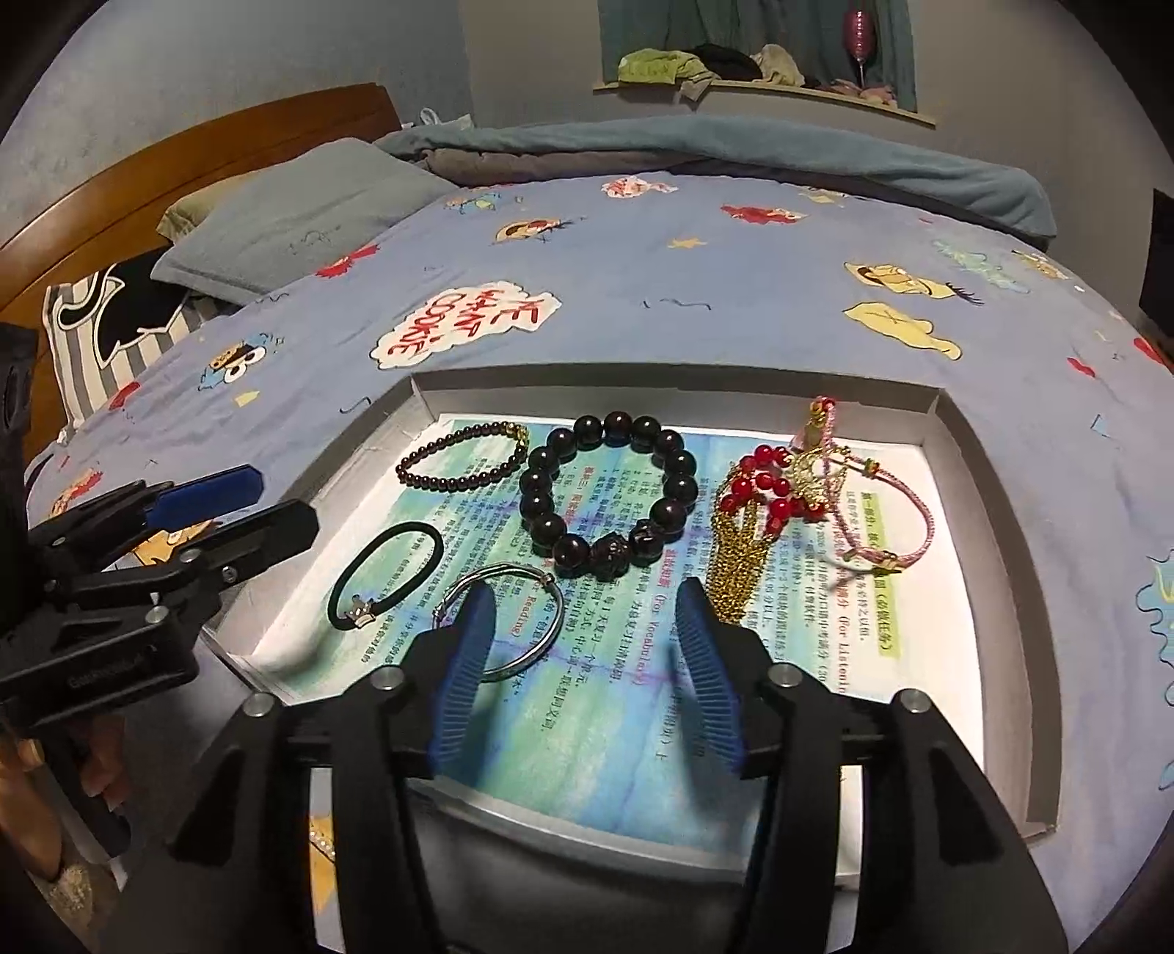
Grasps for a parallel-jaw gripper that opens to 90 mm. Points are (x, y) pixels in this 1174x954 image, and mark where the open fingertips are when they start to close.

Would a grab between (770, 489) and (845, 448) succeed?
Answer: Yes

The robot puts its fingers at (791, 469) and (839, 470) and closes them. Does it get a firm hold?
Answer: Yes

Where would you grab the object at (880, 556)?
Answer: [[788, 511], [864, 485]]

